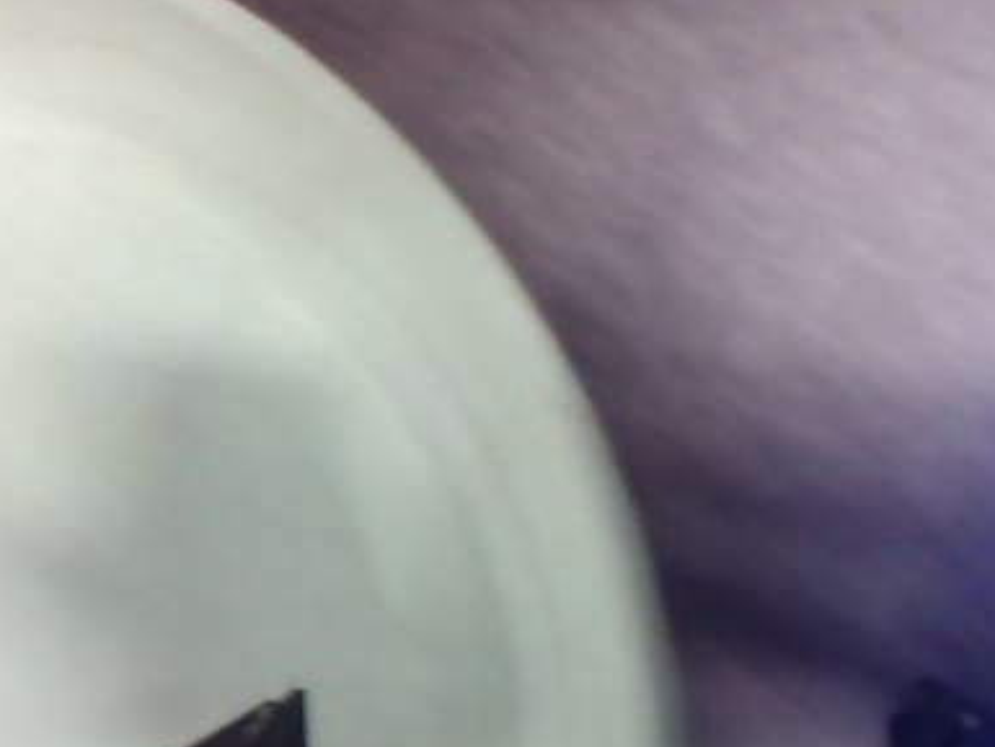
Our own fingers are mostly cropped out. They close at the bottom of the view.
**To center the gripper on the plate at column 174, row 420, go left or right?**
Relative to my fingers, the plate at column 174, row 420 is on my left.

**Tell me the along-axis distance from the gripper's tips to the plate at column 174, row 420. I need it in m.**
The forward distance from the fingertips along the gripper's pointing direction to the plate at column 174, row 420 is 0.037 metres.

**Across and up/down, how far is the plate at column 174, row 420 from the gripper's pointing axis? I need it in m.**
Aligning the claw with the plate at column 174, row 420 in the end effector's frame takes 0.059 metres left and 0.025 metres up.

